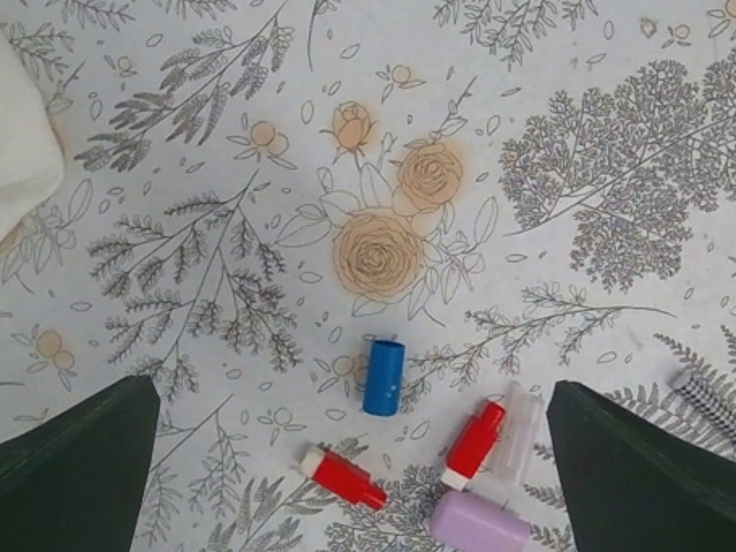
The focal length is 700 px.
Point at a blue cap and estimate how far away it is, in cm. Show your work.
Pixel: (389, 352)
Edges: (380, 415), (388, 339)
Span in the image = √((388 - 380)² + (415 - 339)²) = 76 px
True span ≈ 3.3 cm
Distance = focal length × true span / span in the image = 700 × 3.3 / 76 = 30.4 cm
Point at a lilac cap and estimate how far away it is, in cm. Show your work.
Pixel: (474, 526)
Edges: (436, 510), (524, 548)
Span in the image = √((524 - 436)² + (548 - 510)²) = 96 px
True span ≈ 4.1 cm
Distance = focal length × true span / span in the image = 700 × 4.1 / 96 = 29.9 cm
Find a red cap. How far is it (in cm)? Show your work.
Pixel: (325, 467)
Edges: (306, 455), (383, 503)
Span in the image = √((383 - 306)² + (503 - 455)²) = 91 px
True span ≈ 4.0 cm
Distance = focal length × true span / span in the image = 700 × 4.0 / 91 = 30.8 cm
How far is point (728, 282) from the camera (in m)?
0.294
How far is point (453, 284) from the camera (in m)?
0.303
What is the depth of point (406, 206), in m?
0.300
